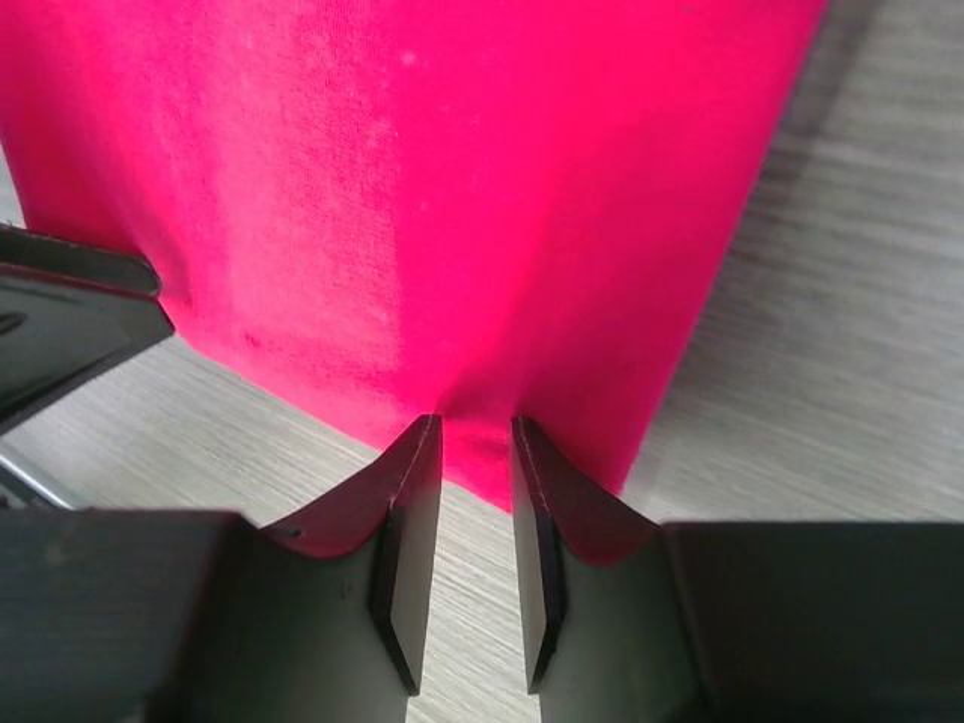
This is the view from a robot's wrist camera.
For this frame, decide whether the end effector is aligned with the pink cloth located at (402, 210) to within 3 cm. Write 1 for yes and 0 for no.
=> 0
distance camera the pink cloth located at (402, 210)
=> Around 13.4 cm.
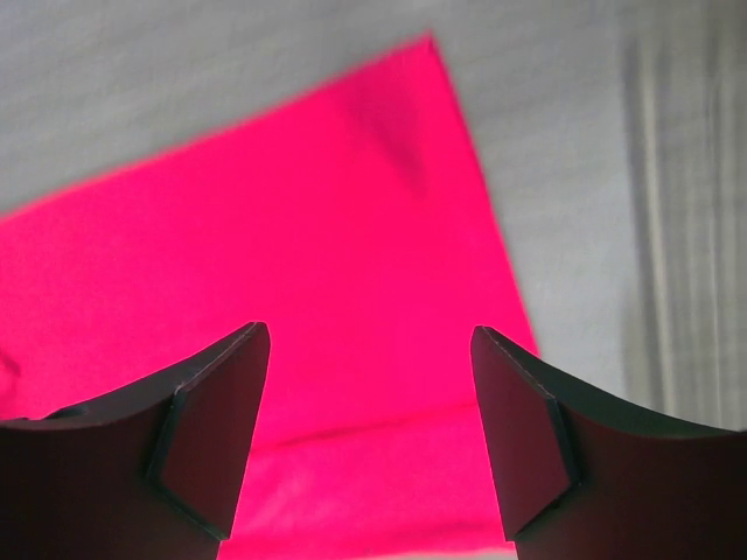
distance camera the pink cloth located at (330, 218)
=> Around 26.3 cm.
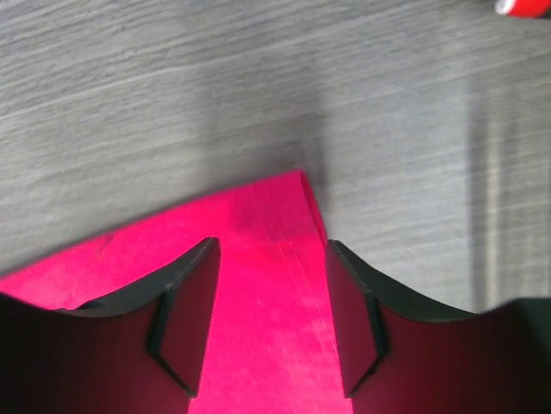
distance camera the pink cloth located at (272, 360)
=> Around 20.0 cm.
